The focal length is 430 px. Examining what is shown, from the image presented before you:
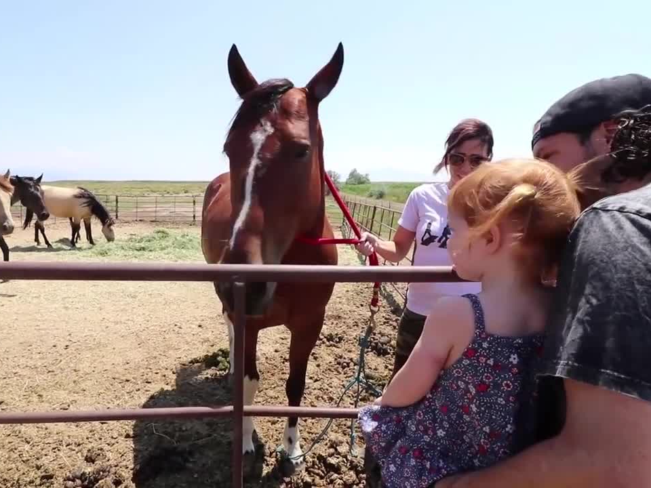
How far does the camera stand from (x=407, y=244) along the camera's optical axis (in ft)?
8.73

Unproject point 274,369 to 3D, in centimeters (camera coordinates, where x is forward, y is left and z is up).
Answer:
(443, 53, -130)

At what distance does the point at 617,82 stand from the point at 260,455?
292 centimetres

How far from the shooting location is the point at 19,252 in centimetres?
1172

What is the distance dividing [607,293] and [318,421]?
10.5 feet

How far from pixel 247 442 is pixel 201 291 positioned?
532cm

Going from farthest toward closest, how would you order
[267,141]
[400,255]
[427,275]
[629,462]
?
[400,255] > [267,141] > [427,275] > [629,462]

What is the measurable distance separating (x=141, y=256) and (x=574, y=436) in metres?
11.3

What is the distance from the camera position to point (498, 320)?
0.91 metres

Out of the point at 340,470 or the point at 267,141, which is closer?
the point at 267,141

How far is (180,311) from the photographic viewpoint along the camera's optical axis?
21.5 ft

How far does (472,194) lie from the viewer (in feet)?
3.01

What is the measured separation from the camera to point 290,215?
2283 millimetres

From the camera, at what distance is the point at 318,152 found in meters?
2.59

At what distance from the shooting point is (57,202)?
1418 centimetres

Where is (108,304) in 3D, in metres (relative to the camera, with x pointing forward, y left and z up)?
(6.82, 3.56, -0.99)

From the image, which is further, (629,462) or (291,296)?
(291,296)

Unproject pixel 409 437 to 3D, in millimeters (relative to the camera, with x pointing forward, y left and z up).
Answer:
(1018, -191, -449)

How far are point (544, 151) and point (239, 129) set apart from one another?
1.50 metres

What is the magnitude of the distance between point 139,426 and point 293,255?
186 cm

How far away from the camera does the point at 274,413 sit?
75.2 inches

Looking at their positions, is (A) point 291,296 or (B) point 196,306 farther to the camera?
(B) point 196,306

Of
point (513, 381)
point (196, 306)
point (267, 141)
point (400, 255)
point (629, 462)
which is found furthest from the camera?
point (196, 306)
